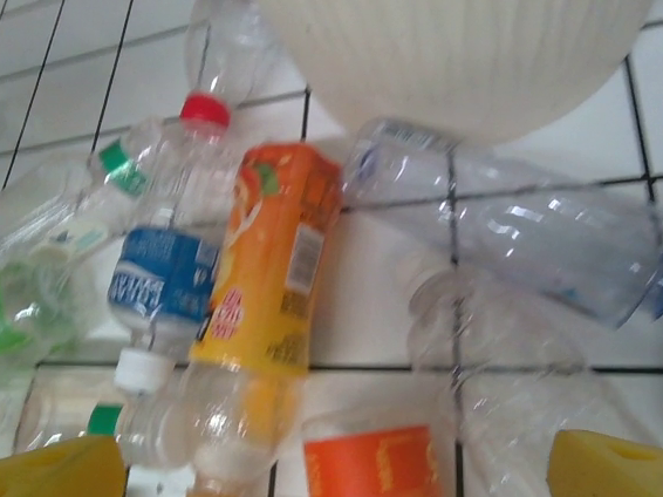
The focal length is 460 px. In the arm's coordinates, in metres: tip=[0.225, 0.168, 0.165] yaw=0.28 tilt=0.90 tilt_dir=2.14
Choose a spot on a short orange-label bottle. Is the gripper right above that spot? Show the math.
Short orange-label bottle: pixel (377, 494)
Spot straight below the gripper: (424, 463)
Gap right in the picture ≈ -0.017 m
Gap up in the picture ≈ -0.011 m
Picture right, in the arm's axes = (cos(yaw), sin(yaw)) = (cos(0.28), sin(0.28)) = (0.961, 0.276)
Picture up, in the arm's axes = (-sin(yaw), cos(yaw)) = (-0.276, 0.961)
Move = gap right · picture right + gap up · picture up = -0.017 · (0.961, 0.276) + (-0.011) · (-0.276, 0.961) = (-0.013, -0.015) m
New position = tip + move = (0.225, 0.168) + (-0.013, -0.015) = (0.212, 0.153) m
Distance to move = √((-0.013)² + (-0.015)²) = 0.01985 m
Lined up (within 0.02 m)? 0.01985 < 0.02, so yes
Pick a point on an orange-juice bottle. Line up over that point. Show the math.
Orange-juice bottle: pixel (267, 270)
Spot straight below the gripper: (424, 463)
Gap right in the picture ≈ -0.067 m
Gap up in the picture ≈ 0.092 m
Picture right, in the arm's axes = (cos(yaw), sin(yaw)) = (cos(0.28), sin(0.28)) = (0.961, 0.276)
Picture up, in the arm's axes = (-sin(yaw), cos(yaw)) = (-0.276, 0.961)
Move = gap right · picture right + gap up · picture up = -0.067 · (0.961, 0.276) + 0.092 · (-0.276, 0.961) = (-0.090, 0.070) m
New position = tip + move = (0.225, 0.168) + (-0.090, 0.070) = (0.135, 0.238) m
Distance to move = √((-0.090)² + 0.070²) = 0.114 m
Lined up to begin with (within 0.02 m)? 0.114 ≥ 0.02, so no
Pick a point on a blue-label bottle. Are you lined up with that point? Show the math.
Blue-label bottle: pixel (162, 283)
Spot straight below the gripper: (424, 463)
Gap right in the picture ≈ -0.130 m
Gap up in the picture ≈ 0.094 m
Picture right, in the arm's axes = (cos(yaw), sin(yaw)) = (cos(0.28), sin(0.28)) = (0.961, 0.276)
Picture up, in the arm's axes = (-sin(yaw), cos(yaw)) = (-0.276, 0.961)
Move = gap right · picture right + gap up · picture up = -0.130 · (0.961, 0.276) + 0.094 · (-0.276, 0.961) = (-0.151, 0.054) m
New position = tip + move = (0.225, 0.168) + (-0.151, 0.054) = (0.074, 0.222) m
Distance to move = √((-0.151)² + 0.054²) = 0.160 m
Lined up (within 0.02 m)? 0.160 ≥ 0.02, so no
